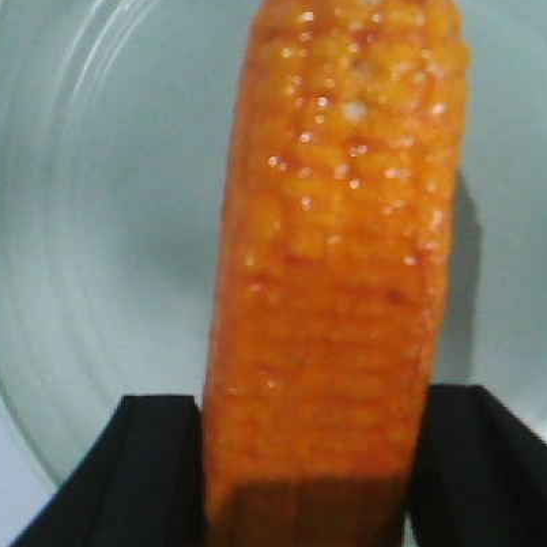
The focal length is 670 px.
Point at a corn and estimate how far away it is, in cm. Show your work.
Location: (332, 286)
Edge pixels: (220, 266), (445, 289)
Span in the image = √((445 − 220)² + (289 − 266)²) = 226 px
Actual span ≈ 3.2 cm
Depth = focal length × actual span ÷ span in the image = 670 × 3.2 ÷ 226 = 9.5 cm
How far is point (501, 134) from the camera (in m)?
0.152
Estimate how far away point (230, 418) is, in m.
0.094
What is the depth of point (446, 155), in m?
0.094
